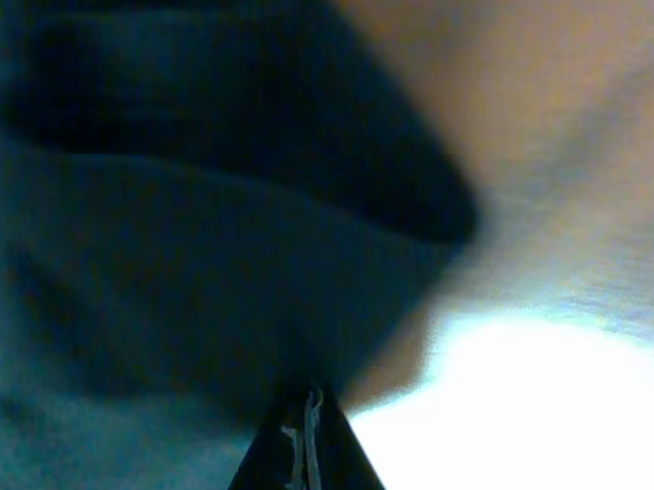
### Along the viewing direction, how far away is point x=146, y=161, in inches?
About 3.4 in.

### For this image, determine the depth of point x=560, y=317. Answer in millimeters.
Somewhere near 89 mm.

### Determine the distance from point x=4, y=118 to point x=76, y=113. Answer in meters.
I'd say 0.013 m.

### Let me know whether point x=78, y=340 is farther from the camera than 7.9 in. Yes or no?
No.

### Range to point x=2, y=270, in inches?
Close to 3.7 in.

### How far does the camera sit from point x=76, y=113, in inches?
The camera is 3.3 in from point x=76, y=113.

